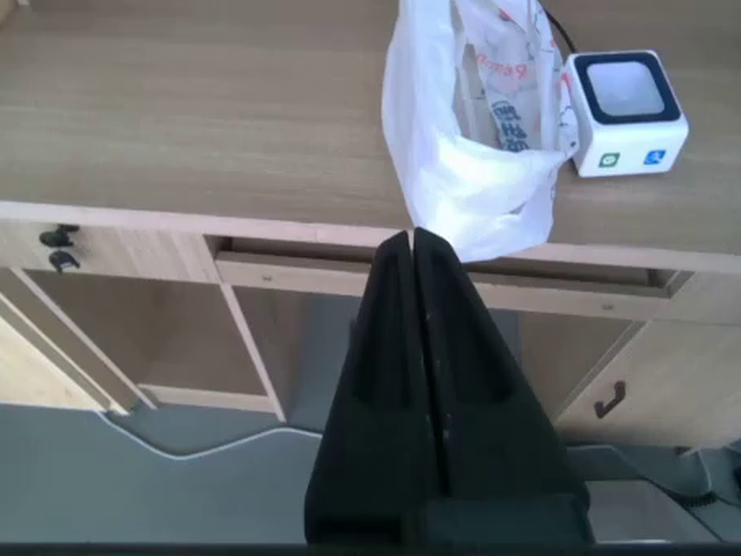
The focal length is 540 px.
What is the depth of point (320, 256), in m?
0.629
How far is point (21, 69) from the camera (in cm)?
63.6
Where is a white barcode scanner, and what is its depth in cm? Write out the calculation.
Location: (624, 98)
Edge pixels: (623, 52), (632, 172)
Apparent size = √((632 - 623)² + (172 - 52)²) = 120 px
Physical size ≈ 12.8 cm
Depth = focal length · physical size / apparent size = 540 · 12.8 / 120 = 57.6 cm
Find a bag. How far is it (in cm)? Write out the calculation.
Location: (479, 116)
Edge pixels: (385, 130), (565, 84)
Apparent size = √((565 - 385)² + (130 - 84)²) = 186 px
Physical size ≈ 19.6 cm
Depth = focal length · physical size / apparent size = 540 · 19.6 / 186 = 56.9 cm
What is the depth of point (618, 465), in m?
1.109
